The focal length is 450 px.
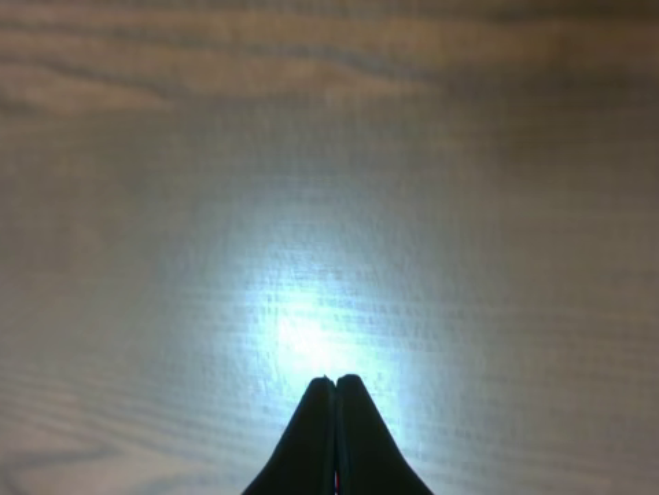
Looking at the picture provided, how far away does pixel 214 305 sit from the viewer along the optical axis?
201 millimetres

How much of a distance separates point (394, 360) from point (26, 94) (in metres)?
0.199

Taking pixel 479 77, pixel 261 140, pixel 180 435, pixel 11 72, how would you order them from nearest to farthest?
1. pixel 479 77
2. pixel 261 140
3. pixel 11 72
4. pixel 180 435

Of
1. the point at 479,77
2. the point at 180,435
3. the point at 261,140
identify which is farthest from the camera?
the point at 180,435

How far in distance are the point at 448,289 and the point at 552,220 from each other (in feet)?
0.145

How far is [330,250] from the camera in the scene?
0.587 feet

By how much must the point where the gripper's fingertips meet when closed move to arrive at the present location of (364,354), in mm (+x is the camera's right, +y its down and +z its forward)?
(15, 10, 93)

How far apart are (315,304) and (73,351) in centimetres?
14.0

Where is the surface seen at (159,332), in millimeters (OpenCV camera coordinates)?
(-81, 41, 214)

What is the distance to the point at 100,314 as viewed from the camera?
22.1 centimetres

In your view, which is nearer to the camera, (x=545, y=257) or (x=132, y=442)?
(x=545, y=257)

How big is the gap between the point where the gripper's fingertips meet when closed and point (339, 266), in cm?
8.9

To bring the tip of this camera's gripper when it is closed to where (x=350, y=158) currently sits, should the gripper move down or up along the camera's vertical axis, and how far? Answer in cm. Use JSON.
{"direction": "up", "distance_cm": 6.8}

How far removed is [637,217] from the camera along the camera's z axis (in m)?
0.147

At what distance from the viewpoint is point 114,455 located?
0.810 ft

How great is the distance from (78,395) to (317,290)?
0.156 meters

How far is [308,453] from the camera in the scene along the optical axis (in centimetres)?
6.3

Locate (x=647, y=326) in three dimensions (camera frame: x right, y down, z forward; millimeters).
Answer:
(112, 28, 156)

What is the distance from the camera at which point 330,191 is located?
172mm

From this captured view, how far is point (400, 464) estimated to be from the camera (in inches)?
2.39

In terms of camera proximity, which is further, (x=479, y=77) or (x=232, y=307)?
(x=232, y=307)

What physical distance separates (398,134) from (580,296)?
87 millimetres

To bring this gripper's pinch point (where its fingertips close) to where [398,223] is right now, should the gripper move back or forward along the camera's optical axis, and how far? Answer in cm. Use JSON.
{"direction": "forward", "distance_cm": 7.4}

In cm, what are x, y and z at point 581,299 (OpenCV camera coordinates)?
(9.0, 1.8, 15.9)

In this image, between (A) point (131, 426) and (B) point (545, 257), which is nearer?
(B) point (545, 257)

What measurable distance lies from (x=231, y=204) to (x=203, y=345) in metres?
0.071

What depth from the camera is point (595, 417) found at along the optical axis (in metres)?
0.169
